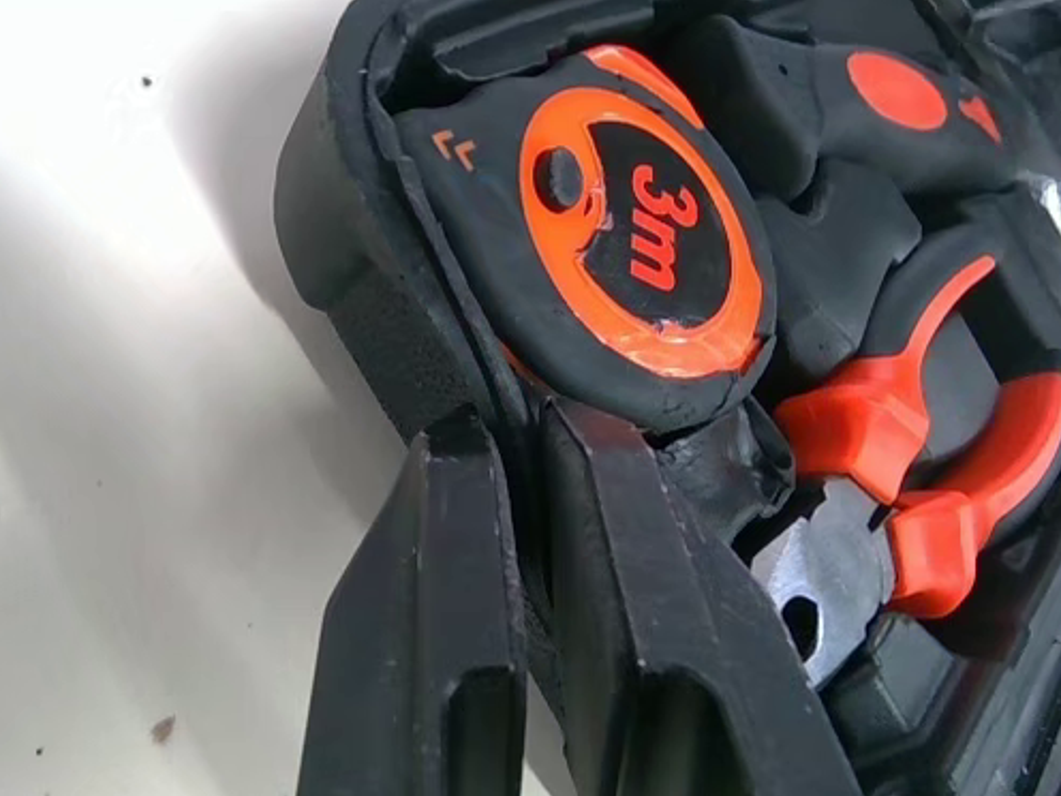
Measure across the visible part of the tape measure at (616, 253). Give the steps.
Real size ≈ 5.3 cm
Endpoints: (529, 78), (701, 423)
Size in the image = √((701 - 529)² + (423 - 78)²) = 385 px
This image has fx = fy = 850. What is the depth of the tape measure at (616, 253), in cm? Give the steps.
Depth = focal length · real size / size in the image = 850 · 5.3 / 385 = 11.7 cm
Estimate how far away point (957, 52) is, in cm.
19.4
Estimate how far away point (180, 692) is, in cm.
10.8
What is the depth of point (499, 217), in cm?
10.4
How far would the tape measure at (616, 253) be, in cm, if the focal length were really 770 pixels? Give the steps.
Depth = focal length · real size / size in the image = 770 · 5.3 / 385 = 10.6 cm
